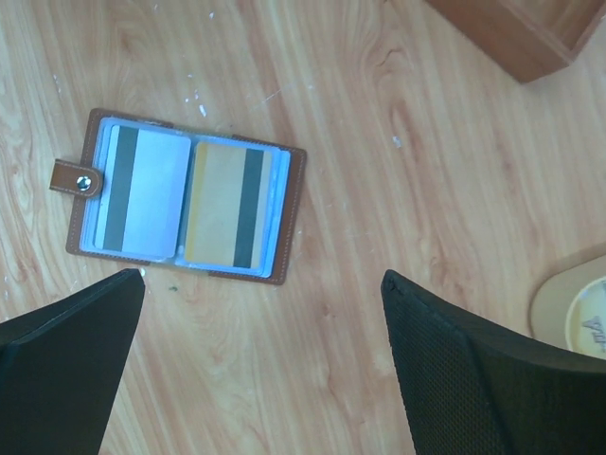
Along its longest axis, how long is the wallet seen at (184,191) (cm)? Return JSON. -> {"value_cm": 17.0}
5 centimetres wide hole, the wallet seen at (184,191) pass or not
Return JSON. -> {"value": false}
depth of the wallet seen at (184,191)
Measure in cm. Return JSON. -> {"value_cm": 28.6}
